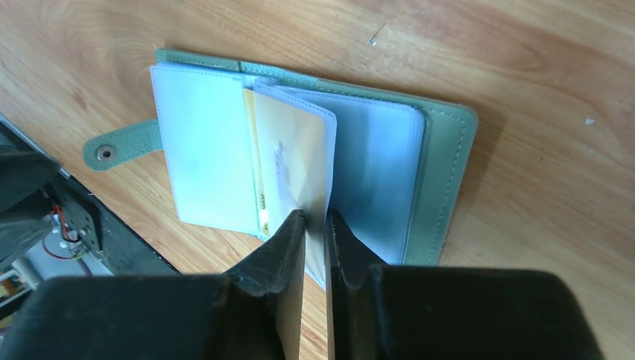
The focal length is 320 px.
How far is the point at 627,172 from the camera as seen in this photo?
8.9cm

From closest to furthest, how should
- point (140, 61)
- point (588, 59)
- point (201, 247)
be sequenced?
1. point (588, 59)
2. point (140, 61)
3. point (201, 247)

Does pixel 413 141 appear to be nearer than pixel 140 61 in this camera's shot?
Yes

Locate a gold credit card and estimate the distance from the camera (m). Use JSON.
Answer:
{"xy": [288, 161], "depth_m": 0.140}

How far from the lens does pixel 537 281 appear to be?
0.109ft

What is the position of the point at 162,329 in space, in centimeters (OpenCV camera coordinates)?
(-1.5, 1.5, 3.1)

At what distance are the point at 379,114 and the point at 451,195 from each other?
40 millimetres

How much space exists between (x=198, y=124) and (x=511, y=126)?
0.136 meters

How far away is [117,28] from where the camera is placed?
7.35 inches

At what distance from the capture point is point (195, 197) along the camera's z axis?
18.9 centimetres

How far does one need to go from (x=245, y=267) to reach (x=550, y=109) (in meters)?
0.097

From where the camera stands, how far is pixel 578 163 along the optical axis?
0.095m

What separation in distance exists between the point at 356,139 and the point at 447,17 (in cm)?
4.9

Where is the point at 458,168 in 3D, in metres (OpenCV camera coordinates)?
(0.050, -0.003, 0.111)

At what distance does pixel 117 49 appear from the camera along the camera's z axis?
196mm

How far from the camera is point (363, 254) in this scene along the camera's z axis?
9.0 centimetres

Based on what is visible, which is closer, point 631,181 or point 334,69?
point 631,181

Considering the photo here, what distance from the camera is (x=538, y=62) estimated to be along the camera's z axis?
0.090 meters
